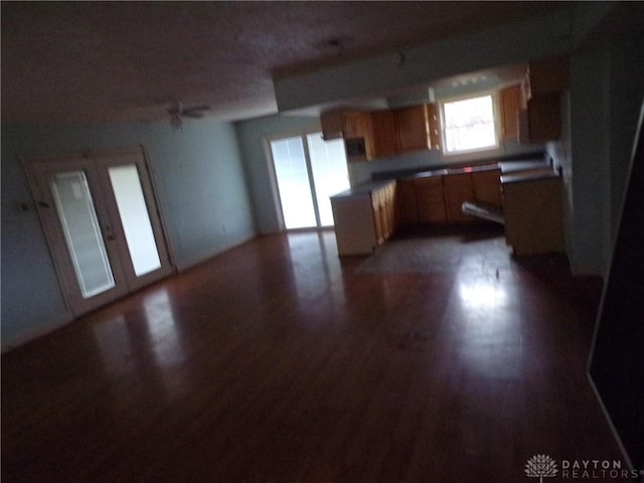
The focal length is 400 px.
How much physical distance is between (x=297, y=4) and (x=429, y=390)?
240cm

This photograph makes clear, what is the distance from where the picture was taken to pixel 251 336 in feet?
12.0

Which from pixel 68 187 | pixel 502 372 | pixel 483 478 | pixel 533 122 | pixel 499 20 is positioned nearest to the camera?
pixel 483 478

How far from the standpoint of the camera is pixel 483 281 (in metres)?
4.02

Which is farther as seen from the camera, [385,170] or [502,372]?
[385,170]

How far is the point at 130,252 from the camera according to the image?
5.82 metres

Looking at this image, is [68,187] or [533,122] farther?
[68,187]

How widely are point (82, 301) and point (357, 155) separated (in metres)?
4.56

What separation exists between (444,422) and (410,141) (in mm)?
5409

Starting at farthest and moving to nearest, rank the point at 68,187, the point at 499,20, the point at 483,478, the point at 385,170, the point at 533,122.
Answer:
the point at 385,170 → the point at 68,187 → the point at 533,122 → the point at 499,20 → the point at 483,478

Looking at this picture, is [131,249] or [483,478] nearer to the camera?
[483,478]

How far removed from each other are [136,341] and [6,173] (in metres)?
2.45

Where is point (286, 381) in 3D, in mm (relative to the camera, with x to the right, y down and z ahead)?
(-253, 996, 2816)

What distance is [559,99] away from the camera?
13.4 ft

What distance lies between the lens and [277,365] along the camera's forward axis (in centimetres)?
306

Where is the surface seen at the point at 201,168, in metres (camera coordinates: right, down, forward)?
(-2.22, -1.35, 7.34)

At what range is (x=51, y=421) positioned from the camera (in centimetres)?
282

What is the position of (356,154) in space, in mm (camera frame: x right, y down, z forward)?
(581, -1456, 6641)

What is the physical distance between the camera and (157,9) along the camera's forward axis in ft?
6.72

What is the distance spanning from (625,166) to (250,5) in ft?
10.6

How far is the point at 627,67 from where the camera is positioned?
3.10 m

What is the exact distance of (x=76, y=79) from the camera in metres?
3.15

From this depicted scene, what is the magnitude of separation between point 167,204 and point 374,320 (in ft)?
14.5
